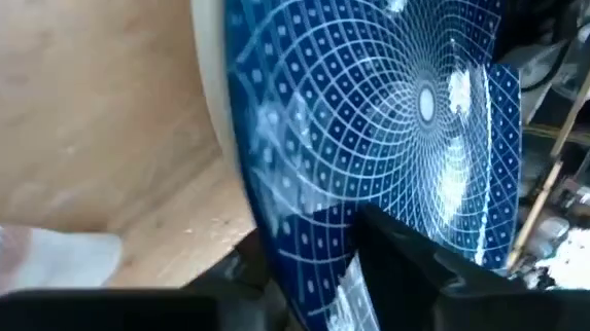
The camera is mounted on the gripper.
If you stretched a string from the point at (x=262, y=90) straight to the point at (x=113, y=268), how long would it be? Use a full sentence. Measured in 3D, the distance from the point at (x=262, y=90) to the point at (x=113, y=268) is 77mm.
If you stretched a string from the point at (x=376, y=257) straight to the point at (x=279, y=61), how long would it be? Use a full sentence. Measured in 3D, the distance from the point at (x=376, y=257) to the point at (x=279, y=61) is 55mm.
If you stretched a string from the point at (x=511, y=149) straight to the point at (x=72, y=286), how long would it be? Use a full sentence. Measured in 3D, the distance from the point at (x=511, y=149) to the point at (x=72, y=286) is 201mm.
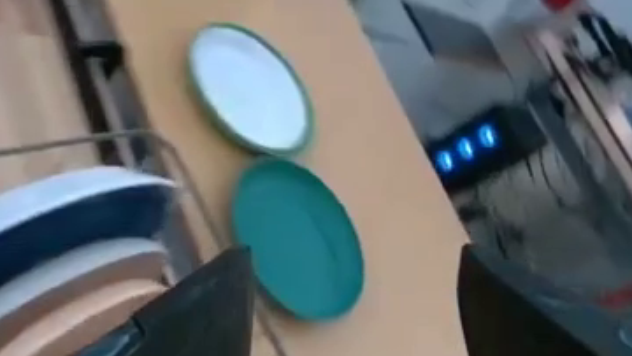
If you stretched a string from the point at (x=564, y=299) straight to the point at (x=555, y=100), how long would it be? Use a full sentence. Measured in 3D, the distance from the point at (x=564, y=299) to the point at (x=555, y=100) is 2883mm.
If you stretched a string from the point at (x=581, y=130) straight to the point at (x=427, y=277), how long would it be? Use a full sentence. Measured in 3D, the distance from the point at (x=581, y=130) to the point at (x=427, y=277) is 2000mm.
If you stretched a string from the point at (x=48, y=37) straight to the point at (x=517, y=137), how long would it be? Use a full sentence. Measured in 3D, the distance from the point at (x=48, y=37) to the point at (x=517, y=137) is 2124mm.
